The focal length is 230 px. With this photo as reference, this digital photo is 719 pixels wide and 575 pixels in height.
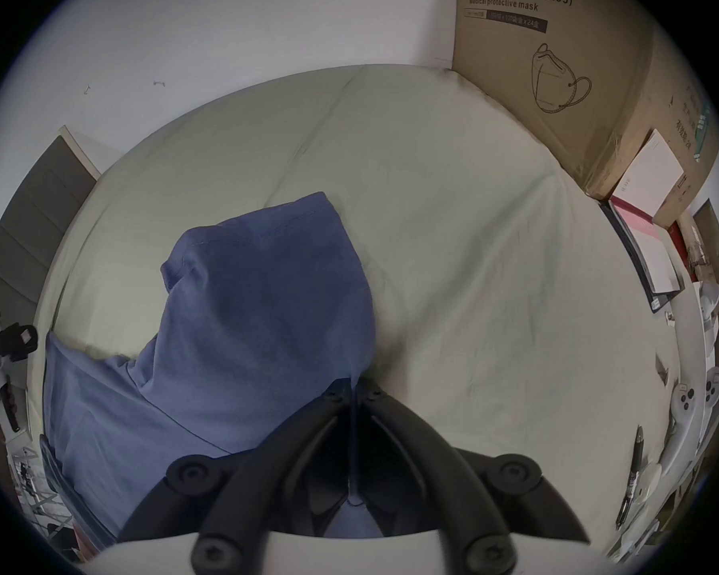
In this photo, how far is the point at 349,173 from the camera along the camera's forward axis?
19.2cm

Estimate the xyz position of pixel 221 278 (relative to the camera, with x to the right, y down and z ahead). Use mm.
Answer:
(-99, -7, 143)

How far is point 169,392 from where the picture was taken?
0.368ft

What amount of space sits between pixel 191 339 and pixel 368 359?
0.122 m

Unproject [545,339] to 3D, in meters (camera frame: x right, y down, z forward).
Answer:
(0.128, 0.035, 0.119)

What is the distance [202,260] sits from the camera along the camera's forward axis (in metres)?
0.144

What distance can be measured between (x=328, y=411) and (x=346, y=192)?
0.538 feet

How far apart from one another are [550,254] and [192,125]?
691 mm

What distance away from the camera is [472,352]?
0.121 m

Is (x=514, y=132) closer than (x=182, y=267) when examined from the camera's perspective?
No

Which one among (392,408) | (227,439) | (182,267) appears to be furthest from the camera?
(182,267)

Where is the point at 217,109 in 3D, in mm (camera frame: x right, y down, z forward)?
(-346, -442, 370)

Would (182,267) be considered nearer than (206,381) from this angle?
No

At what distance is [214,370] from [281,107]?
16.06 inches

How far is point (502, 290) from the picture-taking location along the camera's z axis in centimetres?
13.6

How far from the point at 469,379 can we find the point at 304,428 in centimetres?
9.6

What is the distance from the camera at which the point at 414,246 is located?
0.154m

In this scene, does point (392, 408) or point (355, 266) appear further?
point (355, 266)

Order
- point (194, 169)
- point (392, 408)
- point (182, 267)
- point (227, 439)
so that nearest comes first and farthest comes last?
point (392, 408)
point (227, 439)
point (182, 267)
point (194, 169)

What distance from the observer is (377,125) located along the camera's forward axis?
0.769ft

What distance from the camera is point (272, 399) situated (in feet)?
0.392

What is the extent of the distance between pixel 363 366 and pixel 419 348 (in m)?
0.034

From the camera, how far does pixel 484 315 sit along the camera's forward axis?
0.130 m
